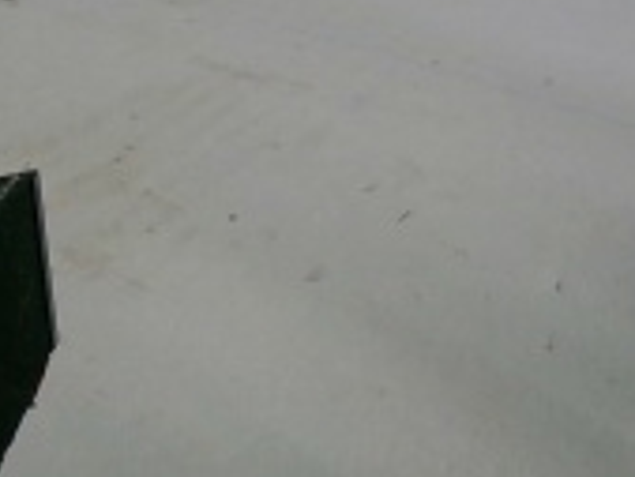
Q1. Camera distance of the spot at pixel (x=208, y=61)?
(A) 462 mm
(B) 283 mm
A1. B

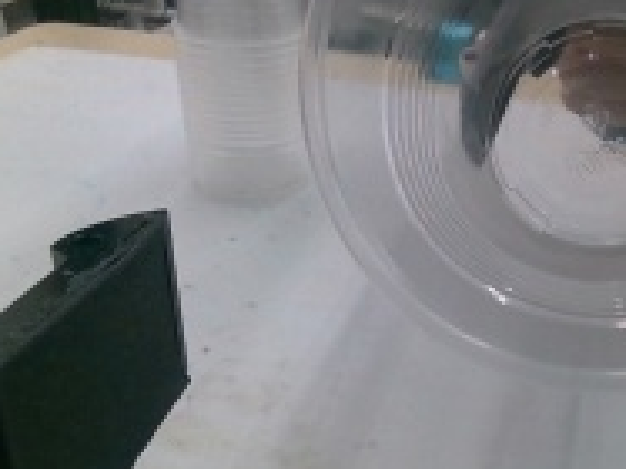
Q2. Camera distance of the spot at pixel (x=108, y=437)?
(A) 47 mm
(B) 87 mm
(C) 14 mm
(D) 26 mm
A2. B

